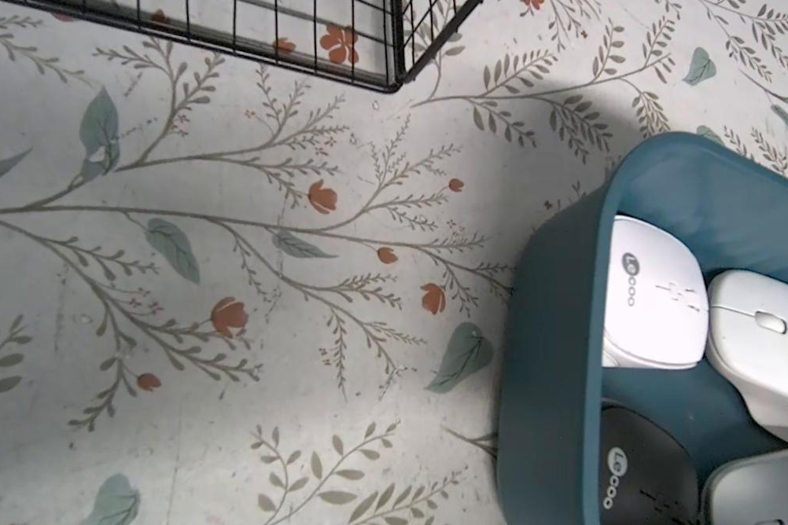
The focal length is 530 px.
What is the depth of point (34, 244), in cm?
15.6
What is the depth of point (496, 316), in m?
0.219
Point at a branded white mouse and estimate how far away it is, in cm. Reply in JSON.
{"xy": [653, 297], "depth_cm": 21.1}
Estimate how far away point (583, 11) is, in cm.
26.7
